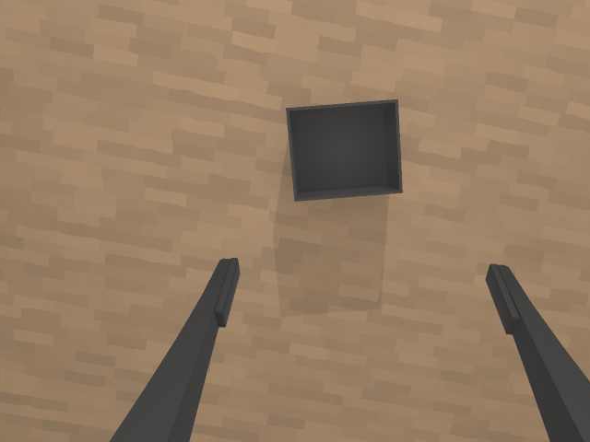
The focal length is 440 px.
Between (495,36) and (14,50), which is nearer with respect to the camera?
(495,36)

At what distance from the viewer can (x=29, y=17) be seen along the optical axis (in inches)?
17.26

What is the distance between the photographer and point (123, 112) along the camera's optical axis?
1.471 ft

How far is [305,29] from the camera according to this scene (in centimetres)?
42.3

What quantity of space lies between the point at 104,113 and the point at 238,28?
6.17 inches

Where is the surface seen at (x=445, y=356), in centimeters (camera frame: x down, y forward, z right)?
(15.0, 47.3, 16.7)

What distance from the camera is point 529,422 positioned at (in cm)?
48.0

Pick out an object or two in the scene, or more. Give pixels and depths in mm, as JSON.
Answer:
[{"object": "bin", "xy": [345, 150], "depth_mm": 438}]

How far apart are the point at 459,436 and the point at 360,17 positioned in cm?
46.4

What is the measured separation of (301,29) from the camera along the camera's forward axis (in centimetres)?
42.4

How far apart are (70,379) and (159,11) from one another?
1.308 feet

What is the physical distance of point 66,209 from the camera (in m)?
0.469

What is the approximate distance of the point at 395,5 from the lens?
414 mm

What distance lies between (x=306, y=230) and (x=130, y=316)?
0.211 meters

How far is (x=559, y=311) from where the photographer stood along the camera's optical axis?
45.6 cm

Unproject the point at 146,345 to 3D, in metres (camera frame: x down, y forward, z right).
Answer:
(0.136, 0.491, -0.160)

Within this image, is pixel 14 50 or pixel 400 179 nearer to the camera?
pixel 400 179
